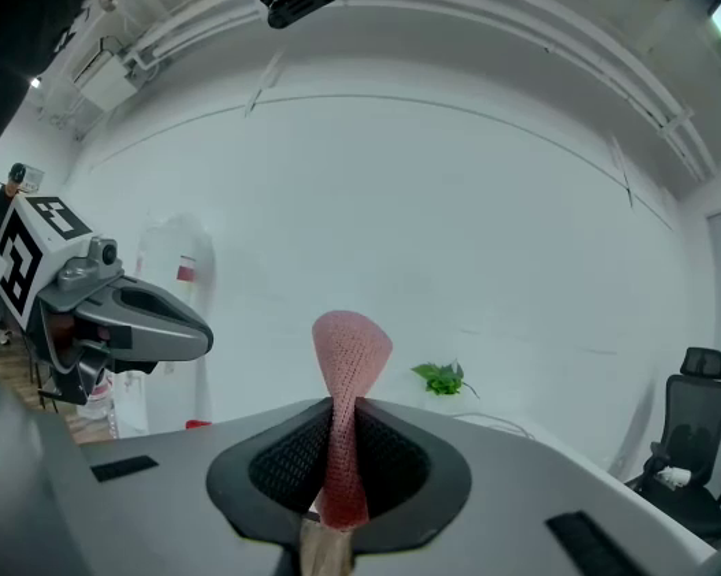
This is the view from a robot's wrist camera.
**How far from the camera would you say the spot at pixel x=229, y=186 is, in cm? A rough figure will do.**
around 85 cm

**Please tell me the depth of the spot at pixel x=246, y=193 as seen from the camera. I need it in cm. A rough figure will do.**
around 84 cm

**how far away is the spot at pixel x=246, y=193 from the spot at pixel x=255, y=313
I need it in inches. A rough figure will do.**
around 22 in

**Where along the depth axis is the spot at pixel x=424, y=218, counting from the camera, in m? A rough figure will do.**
around 0.77 m

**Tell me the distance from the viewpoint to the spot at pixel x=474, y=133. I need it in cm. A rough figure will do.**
around 79 cm

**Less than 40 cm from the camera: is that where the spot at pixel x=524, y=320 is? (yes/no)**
no

